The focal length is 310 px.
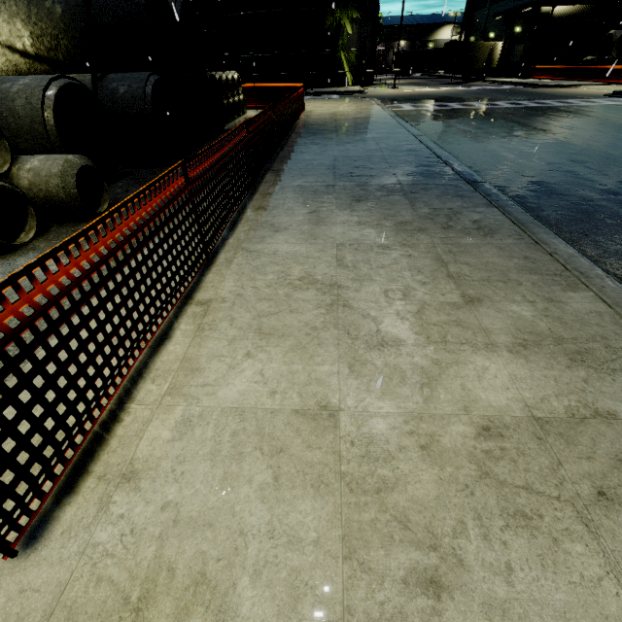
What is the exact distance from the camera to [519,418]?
6.57 ft

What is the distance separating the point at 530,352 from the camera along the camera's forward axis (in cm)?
245

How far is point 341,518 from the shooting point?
159 cm

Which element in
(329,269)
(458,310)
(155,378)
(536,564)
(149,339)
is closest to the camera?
(536,564)

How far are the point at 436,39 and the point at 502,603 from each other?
3847 inches

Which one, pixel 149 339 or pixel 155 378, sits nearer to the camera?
pixel 155 378

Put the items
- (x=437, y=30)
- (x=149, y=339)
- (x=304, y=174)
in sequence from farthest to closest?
(x=437, y=30), (x=304, y=174), (x=149, y=339)

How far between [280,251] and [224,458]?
2.64 metres

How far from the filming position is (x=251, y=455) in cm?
186

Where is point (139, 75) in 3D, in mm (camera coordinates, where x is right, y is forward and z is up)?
(-4104, 7441, 5639)

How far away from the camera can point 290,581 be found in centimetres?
140

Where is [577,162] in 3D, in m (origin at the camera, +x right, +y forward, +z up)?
(6.68, 7.79, 3.71)

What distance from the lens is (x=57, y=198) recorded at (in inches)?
191

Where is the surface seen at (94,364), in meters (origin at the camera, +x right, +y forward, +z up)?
(-1.37, 1.98, -0.34)

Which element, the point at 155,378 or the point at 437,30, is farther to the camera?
the point at 437,30

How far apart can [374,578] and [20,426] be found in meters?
2.35

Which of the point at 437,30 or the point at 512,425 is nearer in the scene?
the point at 512,425

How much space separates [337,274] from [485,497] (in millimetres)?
2355

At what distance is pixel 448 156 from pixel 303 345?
711cm

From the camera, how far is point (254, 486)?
172 centimetres

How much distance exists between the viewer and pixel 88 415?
2.00m

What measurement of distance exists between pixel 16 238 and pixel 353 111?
15.4 meters

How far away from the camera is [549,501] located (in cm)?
163
